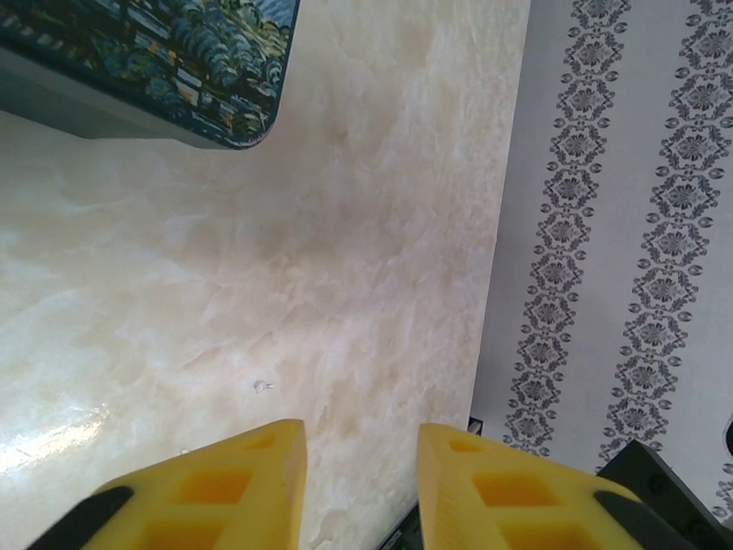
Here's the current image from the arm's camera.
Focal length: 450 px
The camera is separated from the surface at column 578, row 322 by 25 inches.
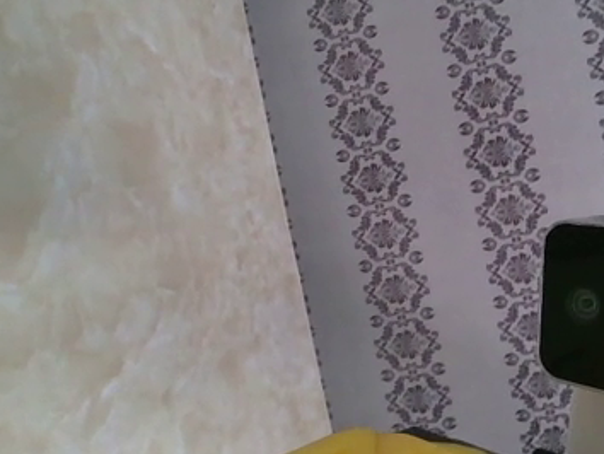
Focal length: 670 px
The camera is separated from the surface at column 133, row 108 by 18 inches.
